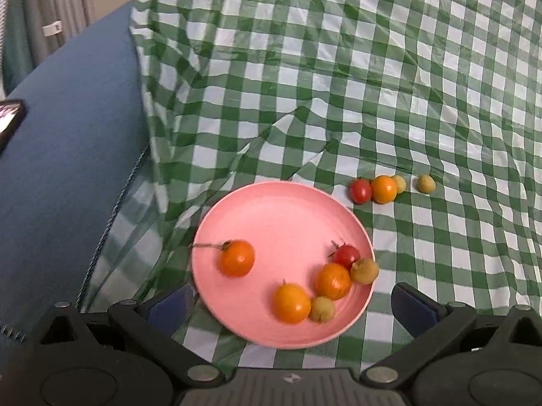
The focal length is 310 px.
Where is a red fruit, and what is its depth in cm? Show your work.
Pixel: (361, 190)
Edge pixels: (360, 178), (360, 204)
Size in the image = 204 - 178 = 26 px
Physical size ≈ 3.5 cm
Distance = focal length * physical size / size in the image = 310 * 3.5 / 26 = 41.7 cm
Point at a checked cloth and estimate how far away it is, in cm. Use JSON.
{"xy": [466, 101], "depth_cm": 49.9}
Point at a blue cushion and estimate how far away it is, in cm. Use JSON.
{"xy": [57, 183], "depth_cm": 20.6}
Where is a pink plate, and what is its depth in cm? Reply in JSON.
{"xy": [286, 210], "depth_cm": 37.0}
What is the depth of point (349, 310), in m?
0.30
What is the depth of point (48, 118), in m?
0.21
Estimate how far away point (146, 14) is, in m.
0.34
